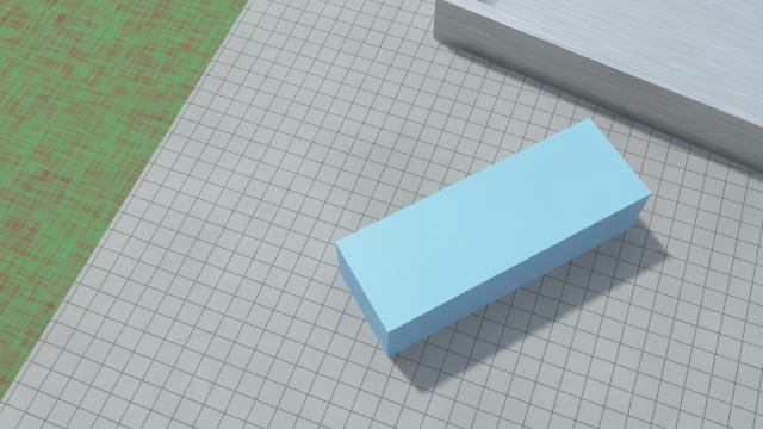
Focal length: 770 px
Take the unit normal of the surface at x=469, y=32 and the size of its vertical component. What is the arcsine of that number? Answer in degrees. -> about 0°
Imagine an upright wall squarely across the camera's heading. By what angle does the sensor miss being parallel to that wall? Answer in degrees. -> about 62°
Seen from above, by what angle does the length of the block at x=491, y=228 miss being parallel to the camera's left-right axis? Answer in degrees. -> about 29°
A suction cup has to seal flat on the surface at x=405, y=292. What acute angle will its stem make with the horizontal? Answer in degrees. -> about 90°
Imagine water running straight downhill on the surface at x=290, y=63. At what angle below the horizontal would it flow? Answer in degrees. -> about 0°
